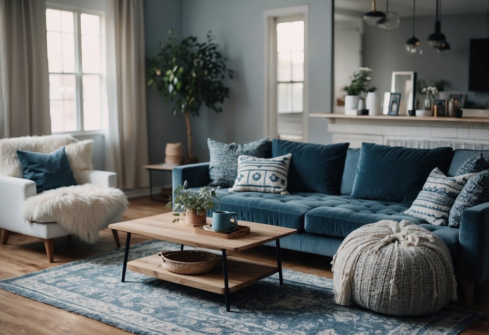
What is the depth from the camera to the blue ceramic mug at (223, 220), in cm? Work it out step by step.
Edges: (212, 221), (237, 221)
Actual size across the view: about 15.6 cm
Size in pixels = 237 - 212 = 25 px
Focal length: about 550 px
Depth = focal length * actual size / size in pixels = 550 * 15.6 / 25 = 343.2 cm
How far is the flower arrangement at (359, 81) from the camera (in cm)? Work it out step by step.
Edges: (342, 89), (376, 89)
Actual size across the view: about 36.3 cm
Size in pixels = 376 - 342 = 34 px
Depth = focal length * actual size / size in pixels = 550 * 36.3 / 34 = 587.2 cm
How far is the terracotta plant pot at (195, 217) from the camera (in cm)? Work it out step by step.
Edges: (185, 216), (206, 216)
Actual size across the view: about 14.1 cm
Size in pixels = 206 - 185 = 21 px
Depth = focal length * actual size / size in pixels = 550 * 14.1 / 21 = 369.3 cm
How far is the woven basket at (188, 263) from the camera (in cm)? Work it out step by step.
Edges: (160, 262), (217, 262)
Actual size across the view: about 35.6 cm
Size in pixels = 217 - 160 = 57 px
Depth = focal length * actual size / size in pixels = 550 * 35.6 / 57 = 343.5 cm
